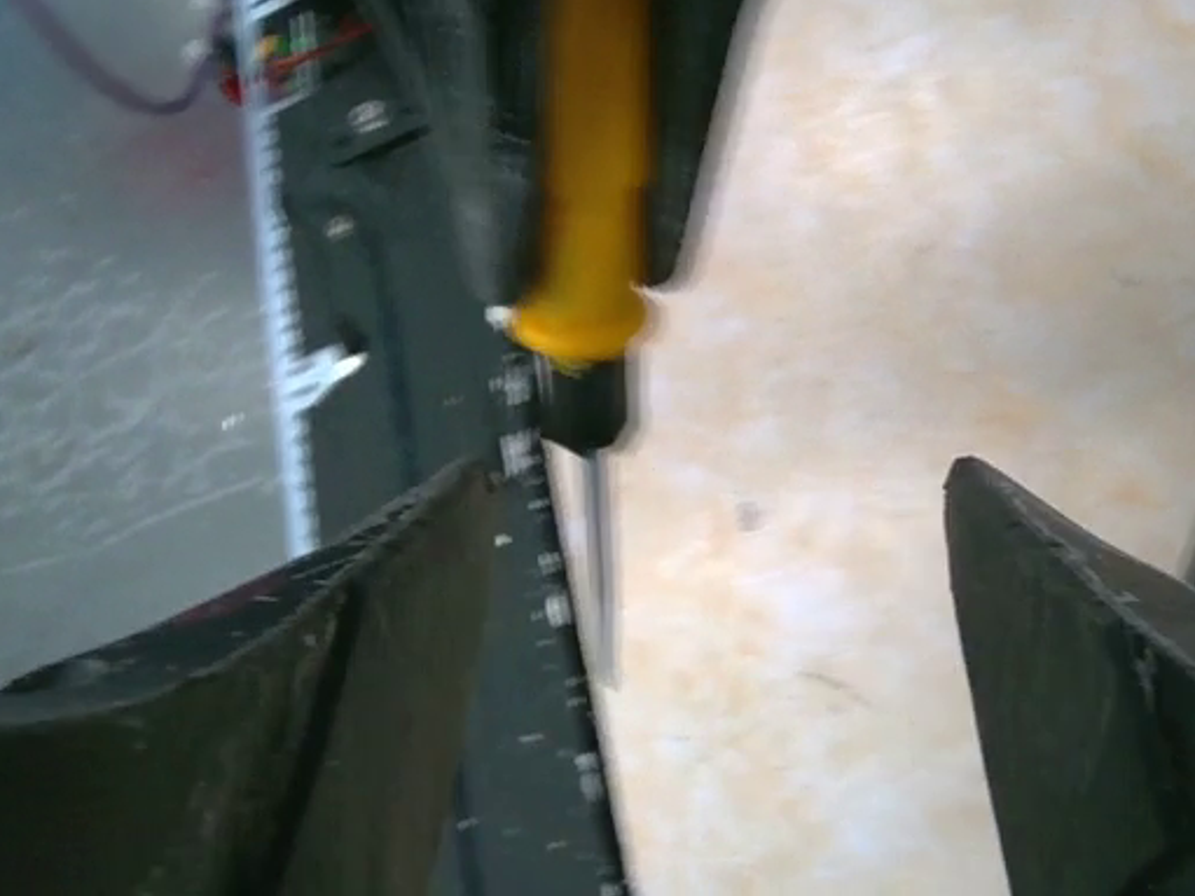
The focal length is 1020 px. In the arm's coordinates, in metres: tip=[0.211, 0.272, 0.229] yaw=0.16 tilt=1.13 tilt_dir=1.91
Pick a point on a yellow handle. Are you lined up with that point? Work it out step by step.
Yellow handle: pixel (576, 319)
Where the gripper would land if lowered straight down: (950, 535)
Error right in the image ~ -0.006 m
Error up in the image ~ 0.018 m
Image right, in the arm's axes = (cos(yaw), sin(yaw)) = (cos(0.16), sin(0.16)) = (0.987, 0.159)
Image up, in the arm's axes = (-sin(yaw), cos(yaw)) = (-0.159, 0.987)
Move = error right * image right + error up * image up = -0.006 * (0.987, 0.159) + 0.018 * (-0.159, 0.987) = (-0.009, 0.017) m
New position = tip + move = (0.211, 0.272) + (-0.009, 0.017) = (0.202, 0.289) m
Length of the move = sqrt((-0.009)**2 + 0.017**2) = 0.019 m
Lined up (within 0.02 m)? 0.019 < 0.02, so yes
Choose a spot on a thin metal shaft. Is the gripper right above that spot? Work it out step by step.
Thin metal shaft: pixel (604, 569)
Where the gripper would land if lowered straight down: (950, 535)
Error right in the image ~ -0.134 m
Error up in the image ~ -0.011 m
Image right, in the arm's axes = (cos(yaw), sin(yaw)) = (cos(0.16), sin(0.16)) = (0.987, 0.159)
Image up, in the arm's axes = (-sin(yaw), cos(yaw)) = (-0.159, 0.987)
Move = error right * image right + error up * image up = -0.134 * (0.987, 0.159) + (-0.011) * (-0.159, 0.987) = (-0.131, -0.032) m
New position = tip + move = (0.211, 0.272) + (-0.131, -0.032) = (0.080, 0.240) m
Length of the move = sqrt((-0.131)**2 + (-0.032)**2) = 0.135 m
Lined up (within 0.02 m)? 0.135 >= 0.02, so no
